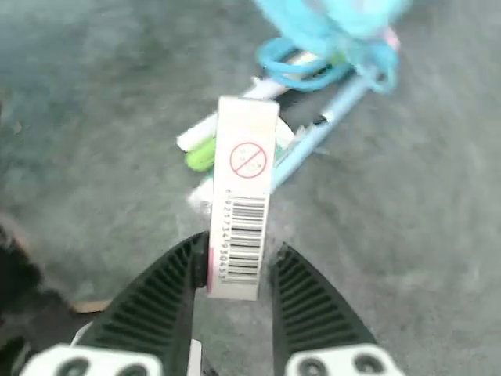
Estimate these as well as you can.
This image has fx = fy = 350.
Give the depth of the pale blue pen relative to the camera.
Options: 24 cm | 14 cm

24 cm

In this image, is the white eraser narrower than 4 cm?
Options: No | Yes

Yes

